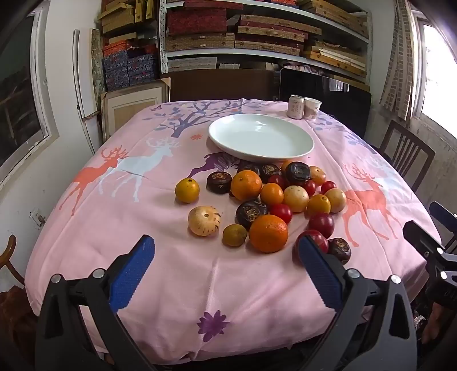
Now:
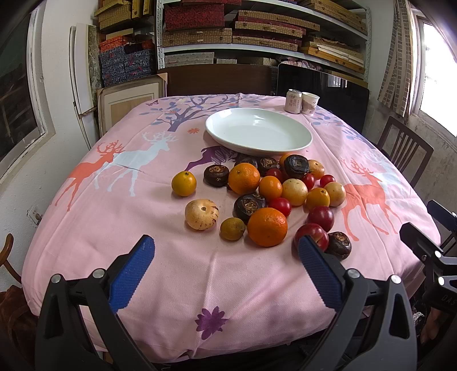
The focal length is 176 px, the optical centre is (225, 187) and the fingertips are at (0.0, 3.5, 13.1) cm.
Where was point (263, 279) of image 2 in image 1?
[263, 284]
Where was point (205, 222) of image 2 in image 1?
[208, 228]
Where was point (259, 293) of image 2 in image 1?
[259, 297]
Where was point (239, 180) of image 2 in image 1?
[242, 187]
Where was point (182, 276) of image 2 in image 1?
[184, 280]
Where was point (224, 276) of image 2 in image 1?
[225, 280]
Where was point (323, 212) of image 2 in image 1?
[323, 218]
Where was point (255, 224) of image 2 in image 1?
[256, 231]
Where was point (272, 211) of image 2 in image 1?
[273, 218]
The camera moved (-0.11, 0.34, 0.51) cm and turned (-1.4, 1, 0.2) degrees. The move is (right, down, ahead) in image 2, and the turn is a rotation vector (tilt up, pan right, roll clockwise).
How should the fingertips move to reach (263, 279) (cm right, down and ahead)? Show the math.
Match in image 1: (263, 284)
Lens distortion: too large to triangulate
Estimated depth ≈ 15.4 cm
Right of the camera ≈ 3.7 cm
Down from the camera ≈ 9.0 cm
Offset = (right, down, depth) - fingertips = (3.7, 9.0, 15.4) - (0.0, 3.5, 13.1) = (3.7, 5.5, 2.3) cm
Between the fingers? no
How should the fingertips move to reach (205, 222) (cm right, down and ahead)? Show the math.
Match in image 1: (208, 228)
Lens distortion: small
Corrected for the turn = (208, 228) rotated by (1.4, -1, -0.2) degrees = (205, 224)
Parallax in y = 224 - 222 = 2 px, too small to triangulate
Estimated depth ≈ 19.9 cm
Right of the camera = (x - centre x) × depth / focal length = (205 - 225) × 19.9 / 176 = -2.3 cm
Down from the camera = (y - centre y) × depth / focal length = (222 - 187) × 19.9 / 176 = 4.0 cm
Offset = (right, down, depth) - fingertips = (-2.3, 4.0, 19.9) - (0.0, 3.5, 13.1) = (-2.3, 0.5, 6.8) cm
Between the fingers? no
